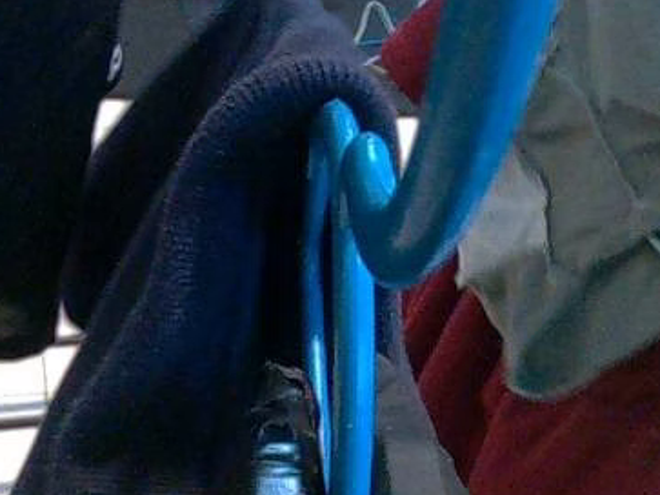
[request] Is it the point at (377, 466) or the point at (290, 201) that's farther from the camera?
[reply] the point at (290, 201)
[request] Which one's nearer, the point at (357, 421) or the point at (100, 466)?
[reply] the point at (357, 421)
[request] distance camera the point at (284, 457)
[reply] 2.8 inches
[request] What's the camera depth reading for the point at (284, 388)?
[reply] 3.3 inches
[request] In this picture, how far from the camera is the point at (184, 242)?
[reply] 4.0 inches
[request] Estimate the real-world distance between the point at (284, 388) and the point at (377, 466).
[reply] 0.7 inches
